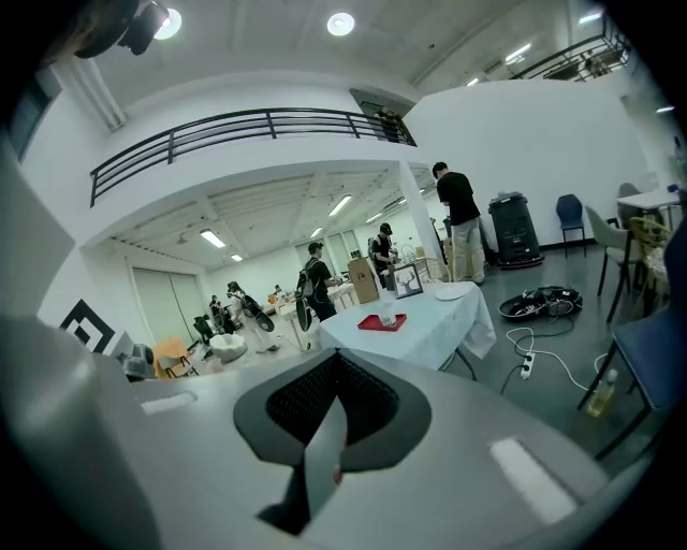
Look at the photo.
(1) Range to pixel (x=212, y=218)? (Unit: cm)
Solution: About 235.1 cm
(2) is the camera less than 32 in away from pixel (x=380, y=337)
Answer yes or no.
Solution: Yes
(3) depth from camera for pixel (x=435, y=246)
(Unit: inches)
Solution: About 106.4 in
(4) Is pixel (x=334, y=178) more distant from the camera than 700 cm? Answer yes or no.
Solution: No
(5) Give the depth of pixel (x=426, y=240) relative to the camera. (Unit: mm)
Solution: About 2755 mm
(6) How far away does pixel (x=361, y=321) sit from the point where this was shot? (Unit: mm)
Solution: About 756 mm
